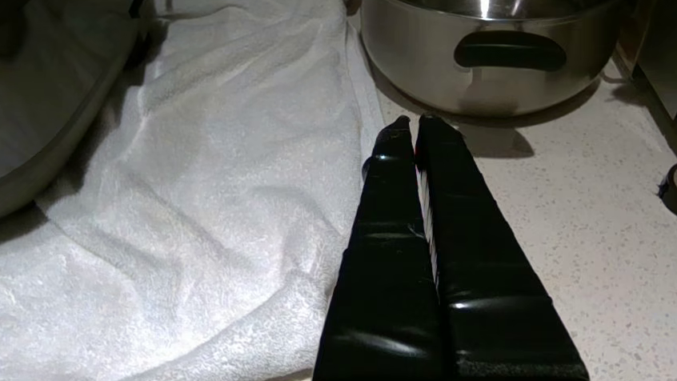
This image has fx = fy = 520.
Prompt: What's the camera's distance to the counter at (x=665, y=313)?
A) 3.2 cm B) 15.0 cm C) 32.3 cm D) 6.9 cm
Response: C

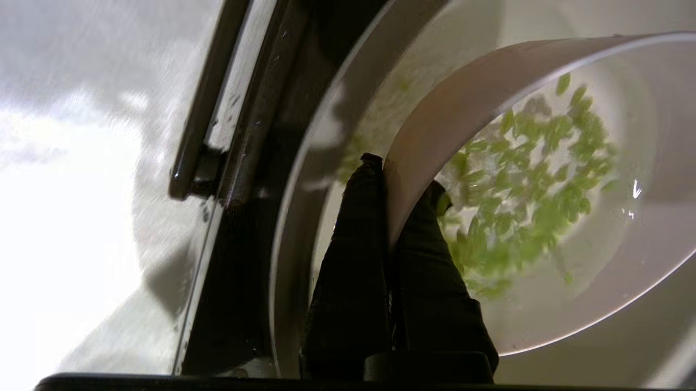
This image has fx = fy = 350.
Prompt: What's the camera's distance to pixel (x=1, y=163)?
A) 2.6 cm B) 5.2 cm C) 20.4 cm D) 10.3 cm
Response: C

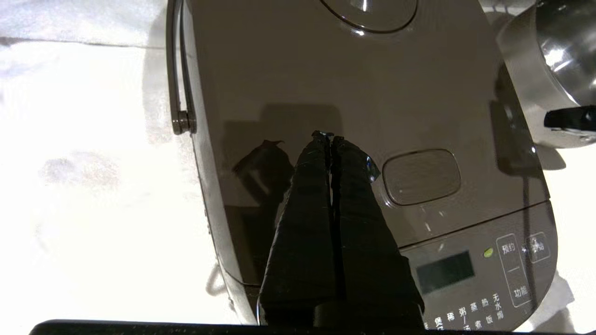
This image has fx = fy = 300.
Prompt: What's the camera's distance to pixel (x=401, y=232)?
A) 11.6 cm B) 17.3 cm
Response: B

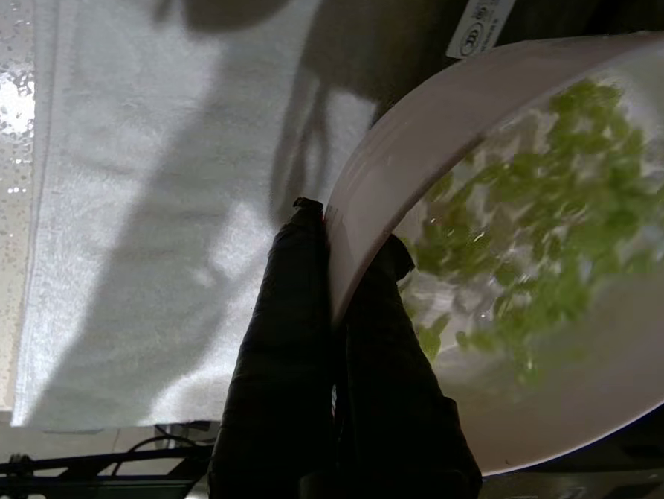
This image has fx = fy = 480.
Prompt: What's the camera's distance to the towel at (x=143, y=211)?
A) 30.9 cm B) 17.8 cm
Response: A

